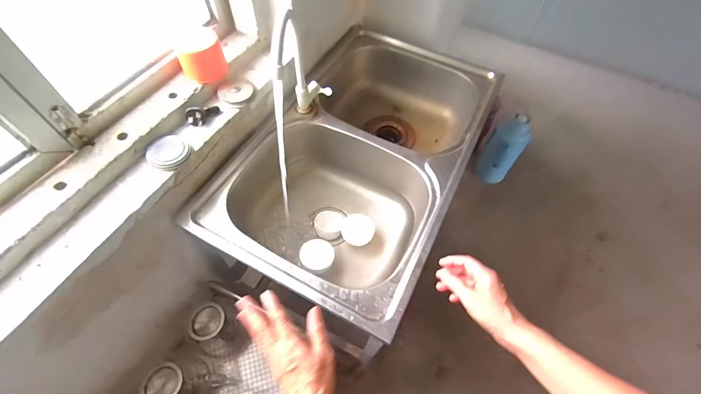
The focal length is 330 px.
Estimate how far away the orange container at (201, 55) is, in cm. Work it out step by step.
Endpoints: (192, 29), (212, 83)
Actual size ≈ 12.3 cm
Size in pixels = √((212 - 192)² + (83 - 29)²) = 58 px
Distance from the camera = focal length · actual size / size in pixels = 330 · 12.3 / 58 = 70.0 cm
